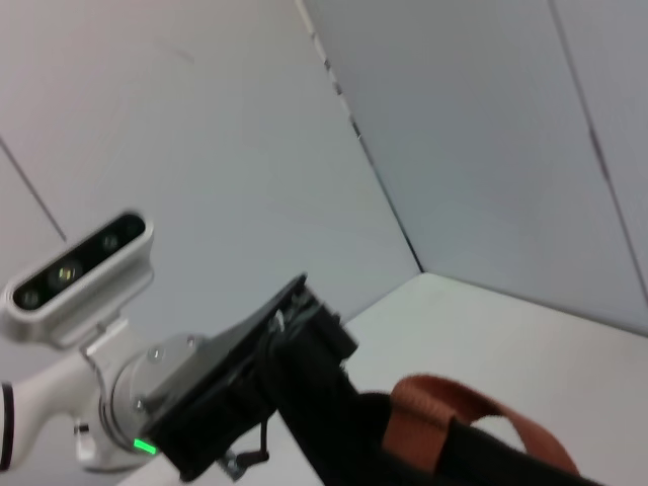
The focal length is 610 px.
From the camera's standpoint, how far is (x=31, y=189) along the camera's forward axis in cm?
76.3

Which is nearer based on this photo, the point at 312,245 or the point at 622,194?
the point at 622,194

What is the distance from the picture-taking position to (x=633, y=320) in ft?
1.950

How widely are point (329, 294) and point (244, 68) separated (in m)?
0.352

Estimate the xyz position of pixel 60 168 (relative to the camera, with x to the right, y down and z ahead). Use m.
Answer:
(-0.337, -0.095, 0.771)

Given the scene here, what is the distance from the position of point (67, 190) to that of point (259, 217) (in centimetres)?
25.3

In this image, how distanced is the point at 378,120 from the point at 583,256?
1.140ft

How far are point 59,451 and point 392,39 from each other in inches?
26.91

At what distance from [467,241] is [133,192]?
44.1 centimetres

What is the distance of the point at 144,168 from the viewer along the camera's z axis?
809 millimetres

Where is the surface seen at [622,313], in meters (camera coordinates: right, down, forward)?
(0.285, 0.067, 0.606)

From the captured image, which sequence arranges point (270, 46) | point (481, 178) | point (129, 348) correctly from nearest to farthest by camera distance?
point (129, 348) < point (481, 178) < point (270, 46)

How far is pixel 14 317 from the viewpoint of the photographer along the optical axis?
0.971 ft

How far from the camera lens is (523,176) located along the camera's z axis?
63.6cm

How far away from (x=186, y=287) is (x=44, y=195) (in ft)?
0.704

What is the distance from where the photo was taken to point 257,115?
858 mm

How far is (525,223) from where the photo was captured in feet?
2.197

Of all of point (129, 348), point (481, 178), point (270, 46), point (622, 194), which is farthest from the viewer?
point (270, 46)

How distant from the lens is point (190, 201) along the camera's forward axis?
0.840 m

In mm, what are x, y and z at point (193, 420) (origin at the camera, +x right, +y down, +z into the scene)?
(-56, 72, 251)

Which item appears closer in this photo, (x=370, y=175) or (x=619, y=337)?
(x=619, y=337)

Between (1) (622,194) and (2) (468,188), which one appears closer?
(1) (622,194)

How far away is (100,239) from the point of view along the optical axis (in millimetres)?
320
